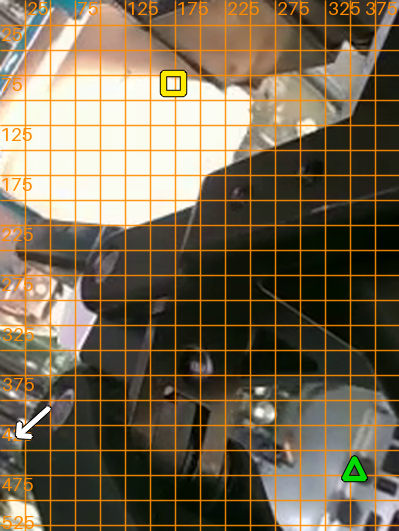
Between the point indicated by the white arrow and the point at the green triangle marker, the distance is 15.6 centimetres.
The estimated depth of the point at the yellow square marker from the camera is 14.7 centimetres.
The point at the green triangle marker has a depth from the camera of 32.7 centimetres.
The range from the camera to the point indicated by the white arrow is 22.3 centimetres.
